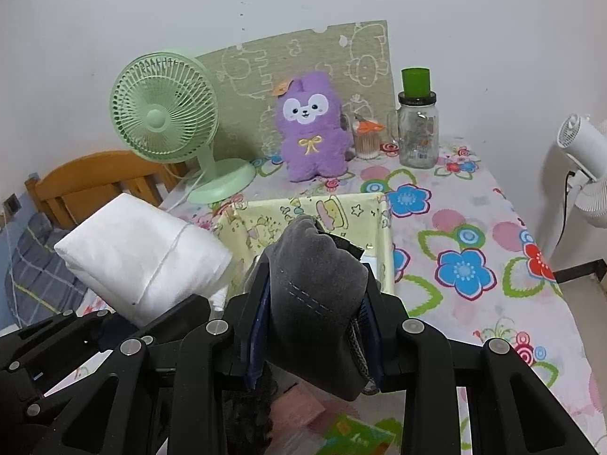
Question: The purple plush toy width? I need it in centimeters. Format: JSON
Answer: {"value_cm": 12.0}

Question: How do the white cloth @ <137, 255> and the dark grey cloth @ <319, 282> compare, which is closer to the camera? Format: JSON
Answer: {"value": "dark grey cloth"}

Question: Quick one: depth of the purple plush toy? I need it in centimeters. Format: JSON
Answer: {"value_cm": 53.4}

